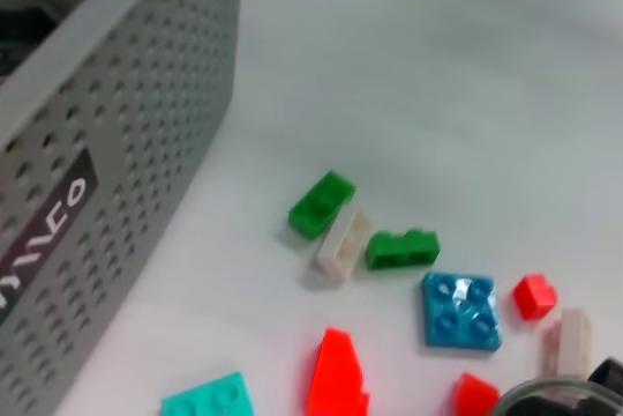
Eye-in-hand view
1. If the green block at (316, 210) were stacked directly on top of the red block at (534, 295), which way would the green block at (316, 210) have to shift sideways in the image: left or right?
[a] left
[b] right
[b] right
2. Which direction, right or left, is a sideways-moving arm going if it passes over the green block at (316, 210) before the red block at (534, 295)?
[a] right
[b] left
[a] right
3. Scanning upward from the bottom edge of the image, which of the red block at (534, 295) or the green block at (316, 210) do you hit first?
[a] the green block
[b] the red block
[b] the red block
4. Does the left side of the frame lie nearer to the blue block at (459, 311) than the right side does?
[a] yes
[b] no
[b] no
